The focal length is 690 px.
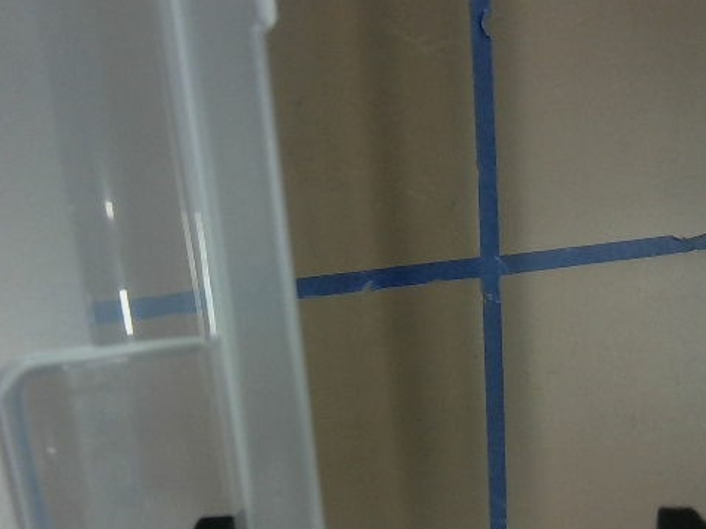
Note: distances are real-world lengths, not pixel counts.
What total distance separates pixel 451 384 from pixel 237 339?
10.9 cm

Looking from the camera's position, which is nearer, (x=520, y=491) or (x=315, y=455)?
(x=315, y=455)

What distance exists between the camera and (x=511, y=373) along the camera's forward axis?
350 millimetres

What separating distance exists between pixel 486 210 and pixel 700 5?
0.485ft

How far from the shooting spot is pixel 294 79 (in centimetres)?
30.5

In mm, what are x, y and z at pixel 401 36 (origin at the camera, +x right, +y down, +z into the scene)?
(22, -102, 310)

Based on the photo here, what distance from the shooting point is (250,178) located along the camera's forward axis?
30.9 centimetres

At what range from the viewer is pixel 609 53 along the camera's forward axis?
0.329 m

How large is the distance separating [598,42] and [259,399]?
236 millimetres

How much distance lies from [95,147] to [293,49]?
9.3 centimetres

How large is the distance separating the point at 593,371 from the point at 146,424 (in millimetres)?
226

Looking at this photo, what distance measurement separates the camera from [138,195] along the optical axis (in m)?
0.302

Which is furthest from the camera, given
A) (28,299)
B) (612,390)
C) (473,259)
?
(612,390)

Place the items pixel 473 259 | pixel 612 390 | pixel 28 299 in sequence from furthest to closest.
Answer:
pixel 612 390, pixel 473 259, pixel 28 299

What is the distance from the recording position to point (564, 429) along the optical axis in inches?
14.25

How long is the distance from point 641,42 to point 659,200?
0.260 feet

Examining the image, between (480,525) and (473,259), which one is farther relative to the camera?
(480,525)

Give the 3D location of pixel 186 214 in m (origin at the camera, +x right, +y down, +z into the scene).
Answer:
(-0.073, -0.022, 0.307)

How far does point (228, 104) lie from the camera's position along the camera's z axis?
30.2 centimetres

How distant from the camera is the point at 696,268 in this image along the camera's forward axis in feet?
1.178

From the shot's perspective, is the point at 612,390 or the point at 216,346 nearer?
the point at 216,346

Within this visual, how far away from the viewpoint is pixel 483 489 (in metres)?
0.360

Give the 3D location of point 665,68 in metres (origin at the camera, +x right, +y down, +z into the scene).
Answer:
(0.155, -0.097, 0.335)
